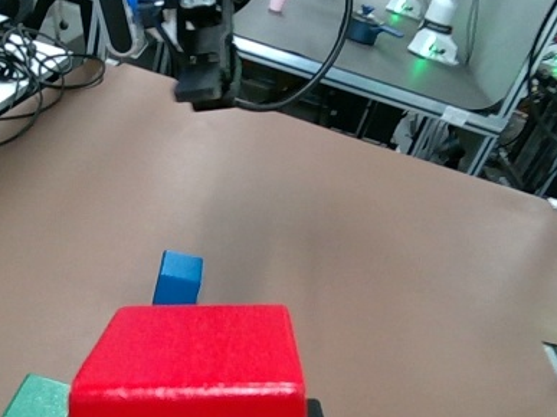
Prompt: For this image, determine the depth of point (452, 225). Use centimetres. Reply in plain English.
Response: That's 115.8 cm.

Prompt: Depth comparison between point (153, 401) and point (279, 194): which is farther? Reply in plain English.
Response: point (279, 194)

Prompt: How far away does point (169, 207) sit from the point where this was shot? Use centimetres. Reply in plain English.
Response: Around 88.4 cm.

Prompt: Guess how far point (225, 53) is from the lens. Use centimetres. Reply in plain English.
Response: 44.9 cm.

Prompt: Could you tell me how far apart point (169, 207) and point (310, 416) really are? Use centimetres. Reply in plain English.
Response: That's roughly 76.2 cm.

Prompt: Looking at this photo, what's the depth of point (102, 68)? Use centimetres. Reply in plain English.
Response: I'd estimate 134.5 cm.

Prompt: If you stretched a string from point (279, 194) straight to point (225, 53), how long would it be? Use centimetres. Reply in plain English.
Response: Roughly 60.3 cm.

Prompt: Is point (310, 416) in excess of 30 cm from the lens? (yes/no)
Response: No.

